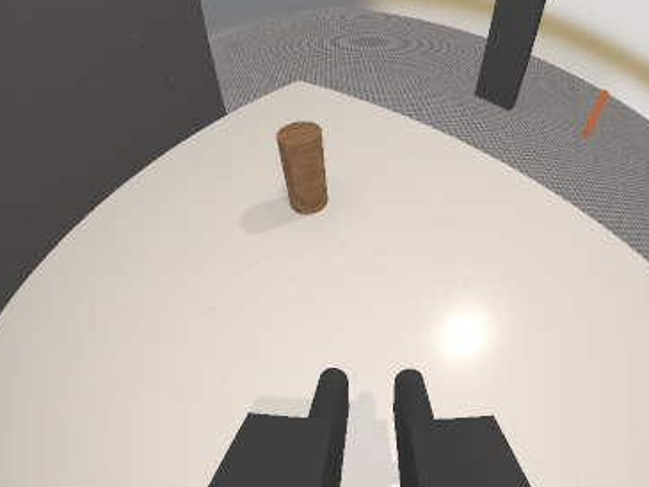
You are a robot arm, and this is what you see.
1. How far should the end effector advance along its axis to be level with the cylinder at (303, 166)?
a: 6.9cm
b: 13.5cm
b
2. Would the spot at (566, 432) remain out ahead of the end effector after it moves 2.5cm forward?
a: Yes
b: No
a
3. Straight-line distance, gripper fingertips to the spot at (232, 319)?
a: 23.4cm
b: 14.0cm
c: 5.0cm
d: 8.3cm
b
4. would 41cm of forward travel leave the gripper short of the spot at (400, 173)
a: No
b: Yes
a
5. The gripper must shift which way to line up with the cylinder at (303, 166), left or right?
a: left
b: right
a
